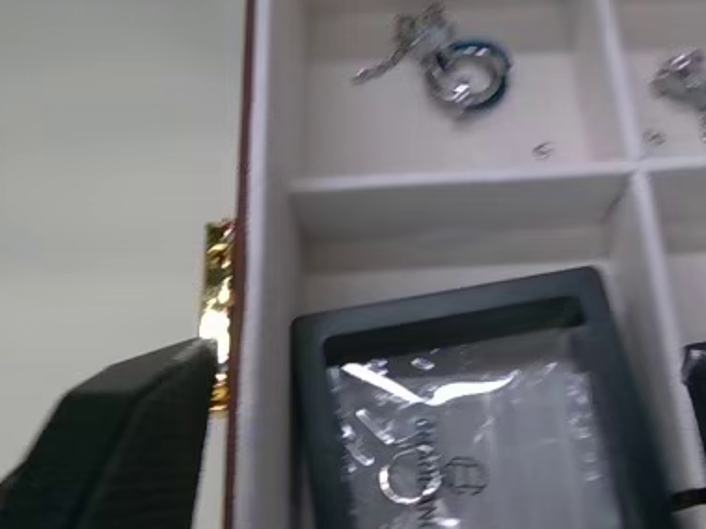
viewer distance to pixel <431, 97>: 20.5 centimeters.
pixel <250, 149> depth value: 14.2 centimeters.
nearer item, pixel <611, 457> vs pixel <315, 269>: Pixel <611, 457>.
pixel <371, 43> distance from pixel <129, 405>: 15.8 centimeters.
camera range gap pixel <371, 43> over pixel <129, 405>: 13.5 centimeters.
